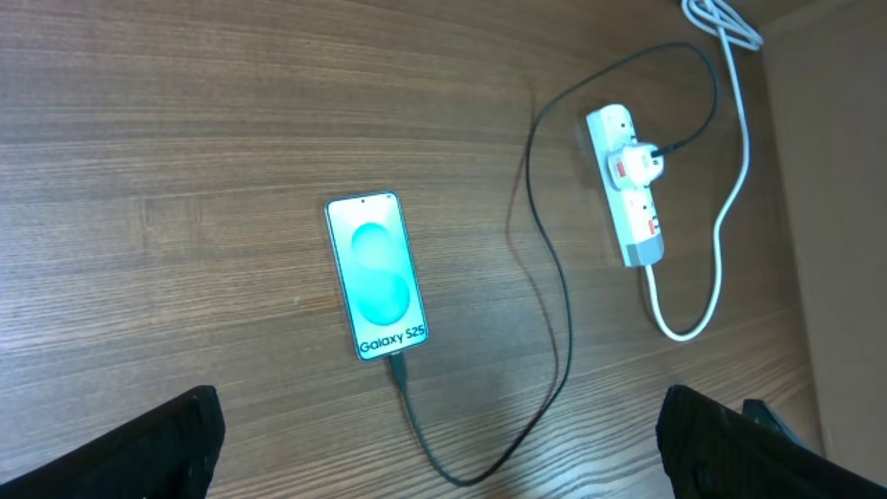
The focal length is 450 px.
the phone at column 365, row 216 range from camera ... 41.4 centimetres
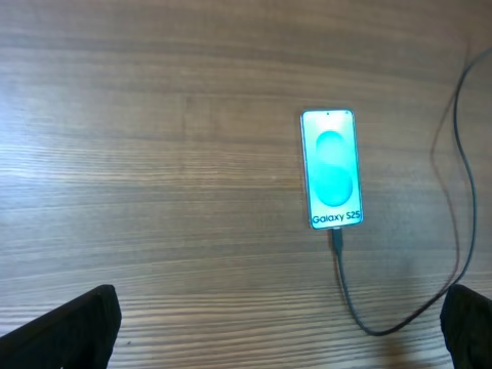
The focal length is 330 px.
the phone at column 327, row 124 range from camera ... 41.5 centimetres
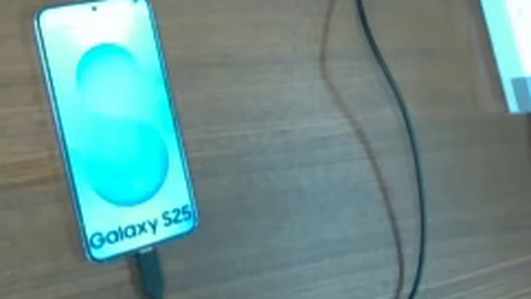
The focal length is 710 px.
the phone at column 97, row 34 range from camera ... 41.4 centimetres
